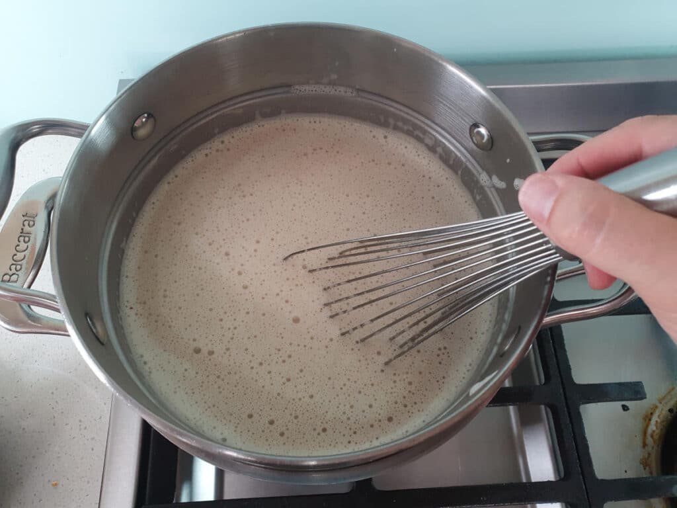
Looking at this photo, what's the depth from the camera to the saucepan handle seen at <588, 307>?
32.9 cm.
